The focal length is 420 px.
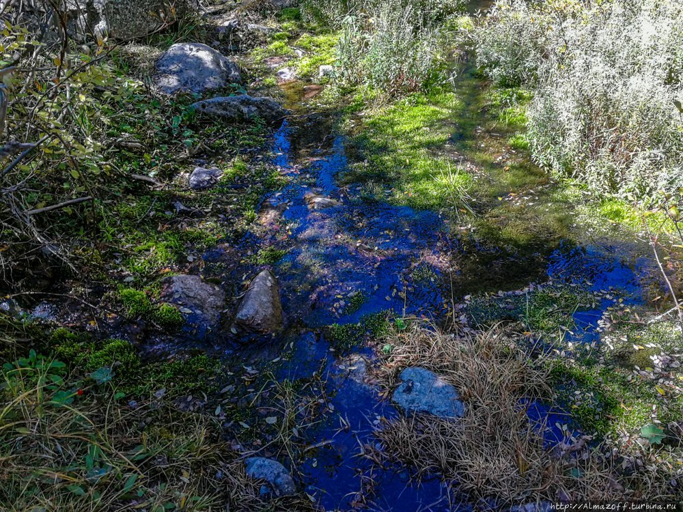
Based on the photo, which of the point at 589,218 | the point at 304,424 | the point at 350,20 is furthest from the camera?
the point at 350,20

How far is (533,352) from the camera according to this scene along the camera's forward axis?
386 centimetres

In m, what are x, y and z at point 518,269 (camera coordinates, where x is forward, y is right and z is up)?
(4.74, 1.99, -0.15)

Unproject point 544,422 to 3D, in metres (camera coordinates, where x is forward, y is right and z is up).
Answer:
(3.30, 1.58, -1.30)

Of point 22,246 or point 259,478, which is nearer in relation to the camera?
point 259,478

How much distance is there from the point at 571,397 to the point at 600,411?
0.71ft

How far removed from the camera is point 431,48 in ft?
28.2

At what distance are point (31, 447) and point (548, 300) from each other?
14.8 ft

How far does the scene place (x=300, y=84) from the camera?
9266mm

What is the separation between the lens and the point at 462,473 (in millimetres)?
3051

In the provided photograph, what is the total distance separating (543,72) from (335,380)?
602 cm

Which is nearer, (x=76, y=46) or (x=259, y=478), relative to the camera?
(x=259, y=478)

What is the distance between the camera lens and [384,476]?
10.2 feet

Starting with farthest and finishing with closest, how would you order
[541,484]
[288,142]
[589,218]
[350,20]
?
[350,20], [288,142], [589,218], [541,484]

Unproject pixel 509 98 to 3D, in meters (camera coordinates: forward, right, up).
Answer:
(7.75, 3.09, 2.89)

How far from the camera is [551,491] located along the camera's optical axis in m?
2.87

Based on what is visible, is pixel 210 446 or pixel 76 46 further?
pixel 76 46

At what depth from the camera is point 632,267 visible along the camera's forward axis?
4574mm

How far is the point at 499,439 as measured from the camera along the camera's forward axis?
315 cm

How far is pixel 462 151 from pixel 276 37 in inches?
279

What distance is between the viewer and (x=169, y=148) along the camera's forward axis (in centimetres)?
647

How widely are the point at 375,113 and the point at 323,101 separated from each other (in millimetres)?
1250

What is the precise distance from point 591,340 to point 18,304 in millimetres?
5232
